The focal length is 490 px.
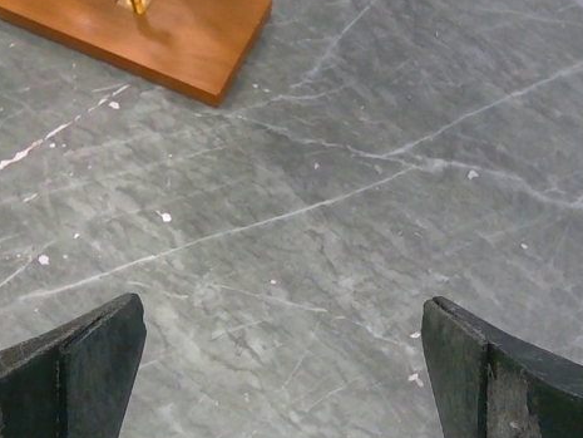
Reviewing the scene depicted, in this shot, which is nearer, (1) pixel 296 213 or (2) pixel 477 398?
(2) pixel 477 398

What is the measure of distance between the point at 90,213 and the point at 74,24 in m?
0.17

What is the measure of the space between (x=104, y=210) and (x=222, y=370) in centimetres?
15.5

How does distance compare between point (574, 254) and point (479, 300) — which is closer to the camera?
point (479, 300)

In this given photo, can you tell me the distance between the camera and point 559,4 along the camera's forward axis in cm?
52.9

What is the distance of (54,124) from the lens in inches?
16.15

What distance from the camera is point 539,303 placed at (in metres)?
0.40

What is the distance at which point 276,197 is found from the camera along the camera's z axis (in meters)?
0.41

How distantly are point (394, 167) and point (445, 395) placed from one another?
1.063 feet

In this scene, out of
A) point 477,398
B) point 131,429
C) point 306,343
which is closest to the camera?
point 477,398

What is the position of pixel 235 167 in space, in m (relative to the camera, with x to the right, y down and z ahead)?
(-0.047, -0.042, 0.414)

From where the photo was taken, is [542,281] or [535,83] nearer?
[542,281]

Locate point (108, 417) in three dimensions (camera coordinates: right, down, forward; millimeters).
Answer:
(-44, 48, 117)

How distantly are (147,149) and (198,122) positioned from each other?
4.9cm

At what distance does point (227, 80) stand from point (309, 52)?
9.2 cm

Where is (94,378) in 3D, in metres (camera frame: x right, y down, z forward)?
(-0.044, 0.036, 0.109)

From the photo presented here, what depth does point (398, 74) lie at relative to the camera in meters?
0.47

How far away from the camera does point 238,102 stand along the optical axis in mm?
438

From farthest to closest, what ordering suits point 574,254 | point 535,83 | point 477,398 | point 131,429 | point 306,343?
point 535,83 > point 574,254 > point 306,343 > point 131,429 > point 477,398

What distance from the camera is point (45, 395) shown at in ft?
0.29

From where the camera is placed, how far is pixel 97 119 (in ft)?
1.36

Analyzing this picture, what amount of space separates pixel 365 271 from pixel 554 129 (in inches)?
9.51

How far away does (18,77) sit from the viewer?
16.64 inches
